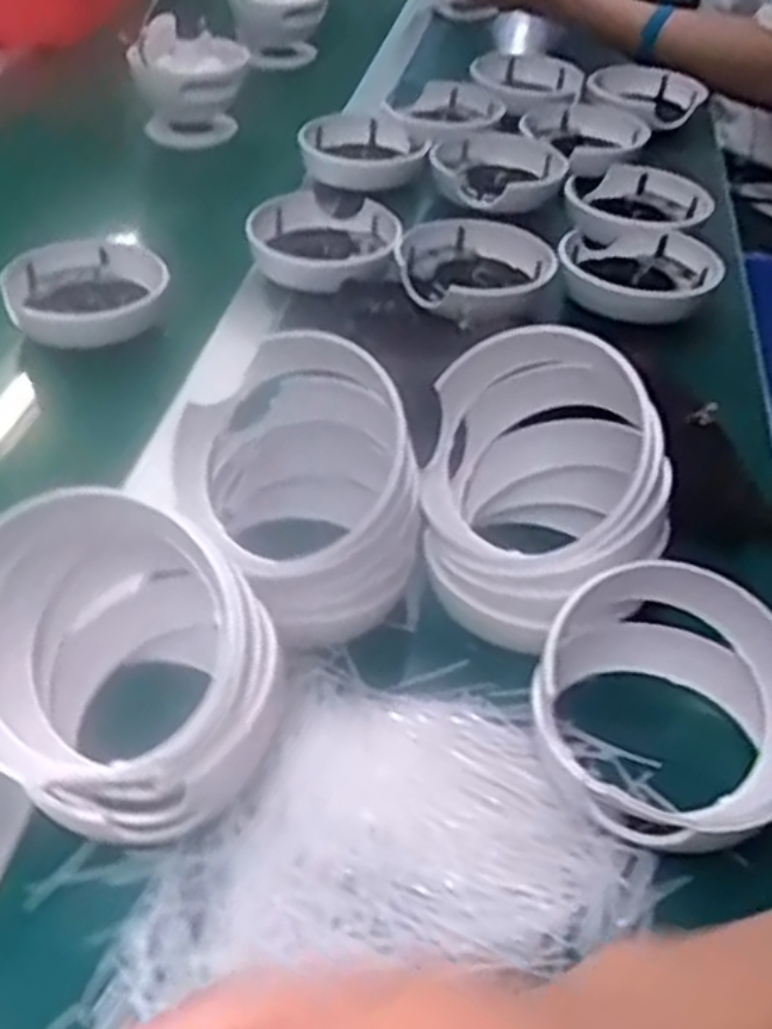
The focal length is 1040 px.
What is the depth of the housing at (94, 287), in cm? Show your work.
Edge pixels: (2, 298), (170, 278)
Real span ≈ 12.6 cm
Apparent span = √((170 − 2)² + (298 − 278)²) = 169 px
Depth = focal length × real span / apparent span = 1040 × 12.6 / 169 = 77.5 cm
